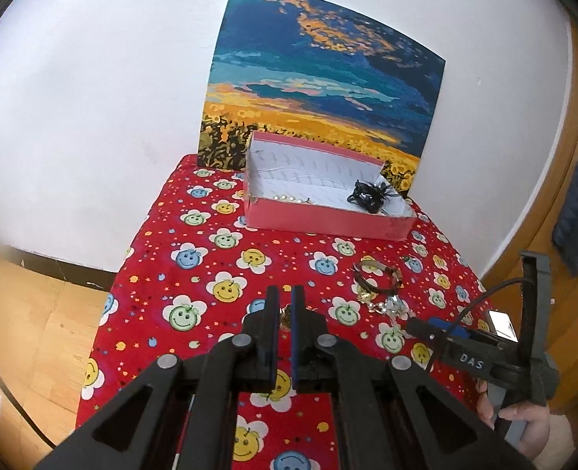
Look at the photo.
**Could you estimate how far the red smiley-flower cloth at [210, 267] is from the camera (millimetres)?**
I'd say 246 millimetres.

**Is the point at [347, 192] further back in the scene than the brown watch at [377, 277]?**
Yes

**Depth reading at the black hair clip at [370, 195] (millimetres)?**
I'd say 415 millimetres.

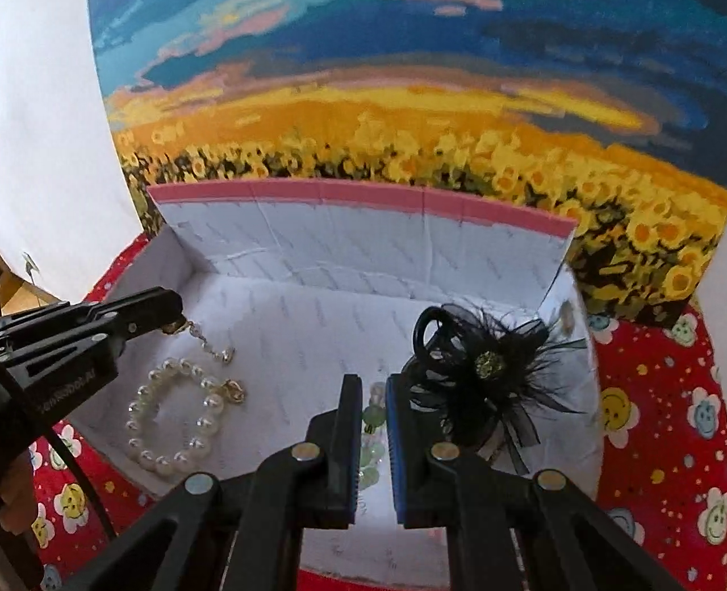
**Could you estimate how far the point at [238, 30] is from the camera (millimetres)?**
I'd say 156 millimetres.

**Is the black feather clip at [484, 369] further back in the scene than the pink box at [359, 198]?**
No

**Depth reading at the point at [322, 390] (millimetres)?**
I'd say 191 millimetres.

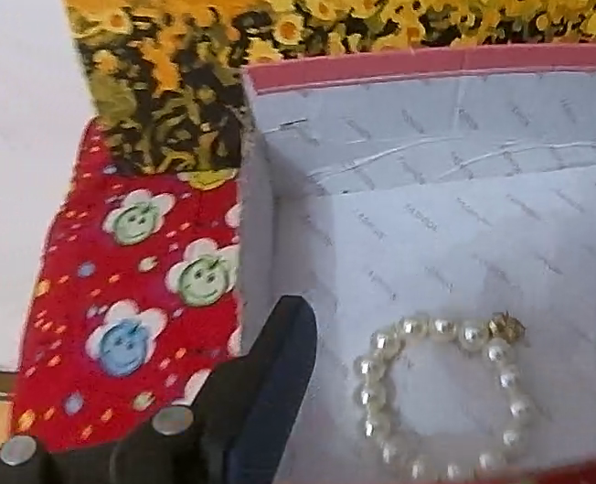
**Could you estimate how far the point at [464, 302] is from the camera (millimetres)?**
I'd say 246 millimetres.

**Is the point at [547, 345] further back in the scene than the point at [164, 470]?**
Yes

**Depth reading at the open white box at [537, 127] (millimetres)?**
I'd say 261 millimetres.

